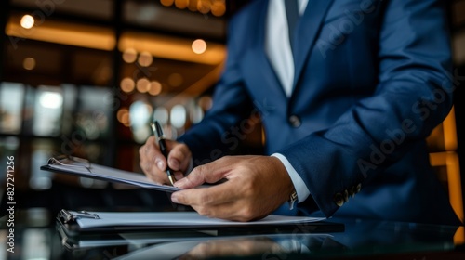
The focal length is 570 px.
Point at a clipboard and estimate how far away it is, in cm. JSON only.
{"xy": [182, 223], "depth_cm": 58.1}
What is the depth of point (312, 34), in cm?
89.3
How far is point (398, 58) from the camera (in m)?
0.836
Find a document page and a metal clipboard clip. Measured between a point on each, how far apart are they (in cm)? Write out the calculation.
Document page: at (179, 220), depth ≈ 60.5 cm
Metal clipboard clip: at (76, 215), depth ≈ 60.7 cm
Gap across the image ≈ 11.1 cm
Depth gap = 60.7 - 60.5 = 0.2 cm
Total distance = sqrt(gap across the image^2 + depth gap^2) = sqrt(11.1^2 + 0.2^2) = 11.1 cm
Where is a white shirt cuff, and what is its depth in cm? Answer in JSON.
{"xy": [294, 178], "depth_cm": 65.1}
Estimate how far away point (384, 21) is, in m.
0.880
